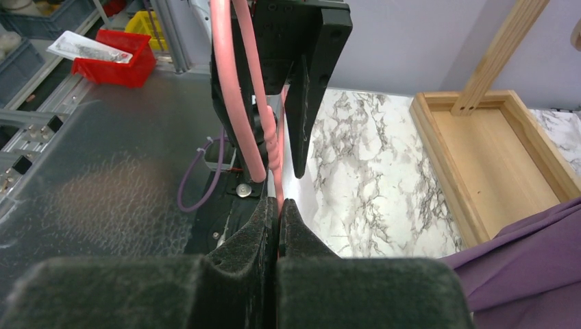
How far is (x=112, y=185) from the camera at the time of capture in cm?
59.1

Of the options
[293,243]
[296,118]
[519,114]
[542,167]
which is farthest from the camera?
[519,114]

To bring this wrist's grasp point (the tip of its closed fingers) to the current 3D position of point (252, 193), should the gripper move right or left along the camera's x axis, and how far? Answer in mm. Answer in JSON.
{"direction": "left", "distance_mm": 72}

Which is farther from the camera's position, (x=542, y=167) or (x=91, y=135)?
(x=91, y=135)

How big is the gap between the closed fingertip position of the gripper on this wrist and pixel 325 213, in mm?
424

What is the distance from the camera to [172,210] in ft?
1.839

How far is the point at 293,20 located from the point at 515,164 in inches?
25.59

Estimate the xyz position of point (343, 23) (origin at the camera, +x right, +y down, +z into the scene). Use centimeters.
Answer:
(3.1, -8.6, 17.8)

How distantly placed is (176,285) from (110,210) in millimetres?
628

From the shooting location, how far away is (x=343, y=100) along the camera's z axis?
2.424 feet

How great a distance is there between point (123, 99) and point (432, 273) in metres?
0.845

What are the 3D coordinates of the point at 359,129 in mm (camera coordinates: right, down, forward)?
(153, -86, 684)

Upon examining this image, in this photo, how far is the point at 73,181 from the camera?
597 millimetres

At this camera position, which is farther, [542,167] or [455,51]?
[455,51]

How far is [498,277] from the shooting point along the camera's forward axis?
0.249 metres

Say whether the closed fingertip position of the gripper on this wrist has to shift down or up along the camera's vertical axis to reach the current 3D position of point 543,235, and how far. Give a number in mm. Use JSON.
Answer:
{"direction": "down", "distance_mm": 32}

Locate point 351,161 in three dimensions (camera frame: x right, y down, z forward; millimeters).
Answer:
(126, -11, 631)

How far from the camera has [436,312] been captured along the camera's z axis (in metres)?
0.030

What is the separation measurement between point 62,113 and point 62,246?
0.350 metres

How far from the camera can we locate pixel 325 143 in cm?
66.1

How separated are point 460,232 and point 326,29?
0.498m

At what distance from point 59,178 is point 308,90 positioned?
0.634 metres

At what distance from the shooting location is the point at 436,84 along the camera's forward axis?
2.493 feet

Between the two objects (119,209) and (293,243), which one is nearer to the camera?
(293,243)

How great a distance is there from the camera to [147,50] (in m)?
0.746

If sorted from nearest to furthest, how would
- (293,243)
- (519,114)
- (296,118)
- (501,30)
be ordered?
(293,243), (296,118), (501,30), (519,114)

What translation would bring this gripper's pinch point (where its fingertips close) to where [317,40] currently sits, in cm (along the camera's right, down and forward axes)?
(2.1, -9.7, 3.4)
